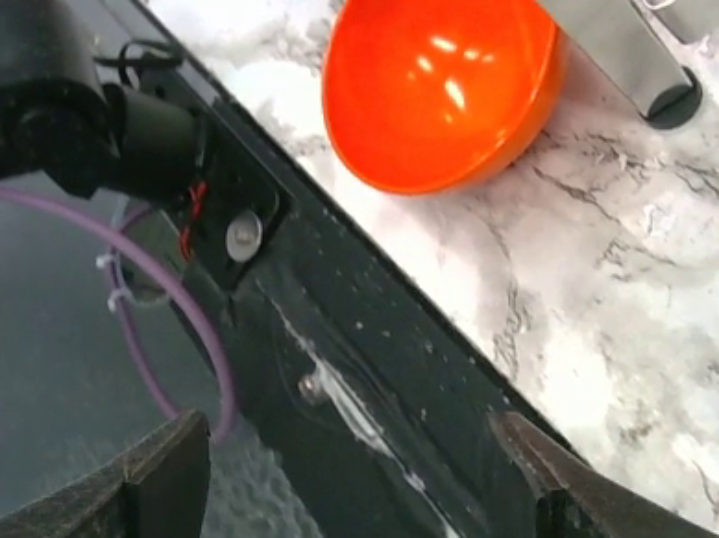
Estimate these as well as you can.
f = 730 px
Depth estimate for pixel (316, 289), please. Roughly is fine.

Depth: 39 centimeters.

Find the depth of pixel (603, 455). Roughly is fine.

Roughly 28 centimeters from the viewpoint.

depth of pixel (564, 156)
Roughly is fine.

I'd say 31 centimeters.

What depth does the camera see pixel (4, 274) at? Roughly is fine.

Pixel (4, 274) sits about 65 centimeters away.

I need to know: is pixel (361, 163) over 20 centimeters from the camera? (yes/no)

Yes.

Estimate the camera's range to pixel (322, 437). Roughly is fine.

I'd estimate 37 centimeters.

camera to pixel (396, 207) distance pls
Roughly is fine.

Roughly 36 centimeters from the viewpoint.

